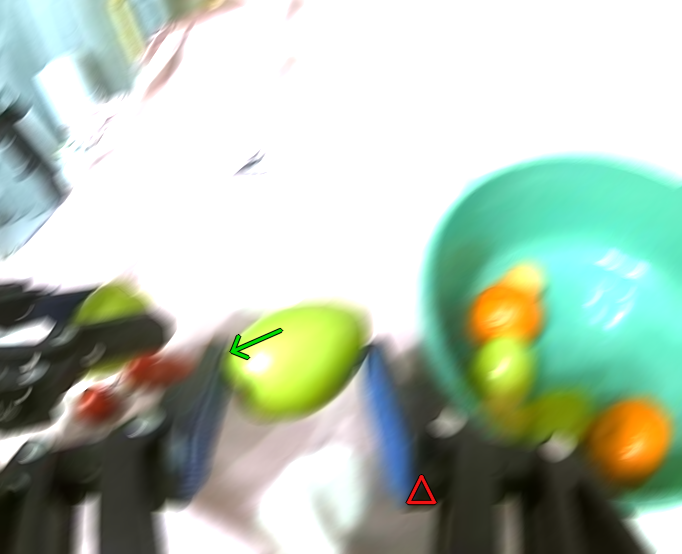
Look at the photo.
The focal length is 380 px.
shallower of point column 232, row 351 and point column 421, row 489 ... Point column 421, row 489
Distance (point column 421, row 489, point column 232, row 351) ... 6.6 cm
